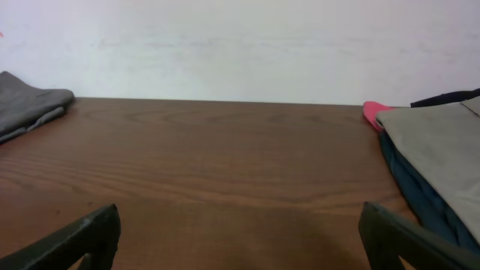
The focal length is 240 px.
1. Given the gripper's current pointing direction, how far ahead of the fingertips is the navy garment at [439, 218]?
approximately 15.0 centimetres
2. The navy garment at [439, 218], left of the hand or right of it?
right
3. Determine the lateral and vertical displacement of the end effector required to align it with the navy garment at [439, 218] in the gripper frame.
24.0 centimetres right, 14.1 centimetres down
